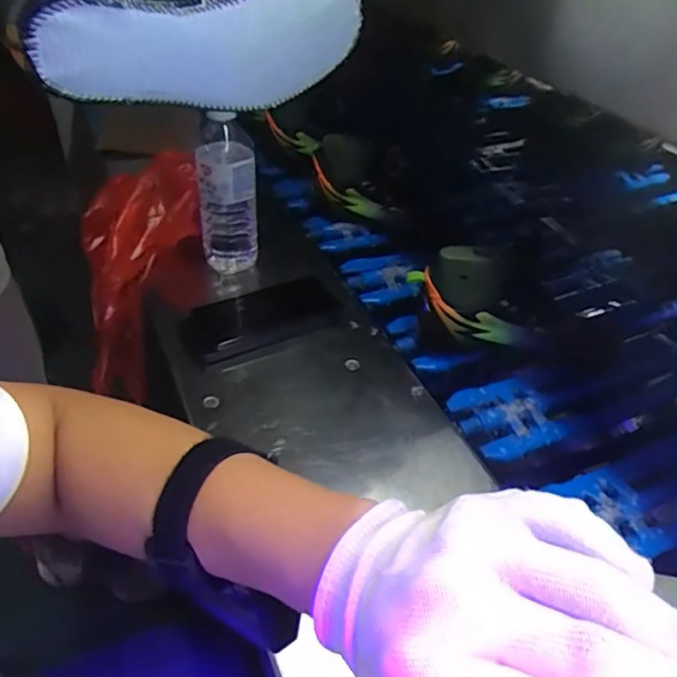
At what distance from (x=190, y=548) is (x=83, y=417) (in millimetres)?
102

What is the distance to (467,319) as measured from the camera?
66.0cm

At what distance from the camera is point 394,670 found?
0.170 meters

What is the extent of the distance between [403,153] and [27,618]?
1.111m

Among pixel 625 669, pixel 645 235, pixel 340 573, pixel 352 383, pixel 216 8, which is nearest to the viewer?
pixel 625 669

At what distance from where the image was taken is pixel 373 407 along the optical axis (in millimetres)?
585

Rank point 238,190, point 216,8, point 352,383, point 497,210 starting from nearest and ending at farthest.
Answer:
point 216,8 < point 352,383 < point 238,190 < point 497,210

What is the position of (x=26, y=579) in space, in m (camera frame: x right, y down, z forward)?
(-0.647, 0.500, 1.208)

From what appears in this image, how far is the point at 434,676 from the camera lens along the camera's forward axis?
0.537 feet

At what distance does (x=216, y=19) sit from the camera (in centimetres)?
41.0

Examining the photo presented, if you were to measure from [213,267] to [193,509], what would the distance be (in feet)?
1.789

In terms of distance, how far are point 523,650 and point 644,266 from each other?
2.821ft

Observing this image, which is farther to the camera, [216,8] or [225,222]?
[225,222]

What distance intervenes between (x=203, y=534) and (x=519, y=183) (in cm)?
99.3

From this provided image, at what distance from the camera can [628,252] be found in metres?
0.912

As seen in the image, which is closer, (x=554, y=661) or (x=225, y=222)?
(x=554, y=661)

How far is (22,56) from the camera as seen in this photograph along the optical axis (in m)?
0.353

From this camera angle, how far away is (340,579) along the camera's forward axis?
0.727ft

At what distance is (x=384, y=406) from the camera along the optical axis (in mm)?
587

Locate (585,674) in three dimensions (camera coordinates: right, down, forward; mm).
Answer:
(67, 91, 158)

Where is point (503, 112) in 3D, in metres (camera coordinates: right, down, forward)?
(0.386, -0.528, 1.358)

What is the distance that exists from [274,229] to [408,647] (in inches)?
30.58

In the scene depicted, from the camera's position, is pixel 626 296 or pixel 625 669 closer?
pixel 625 669
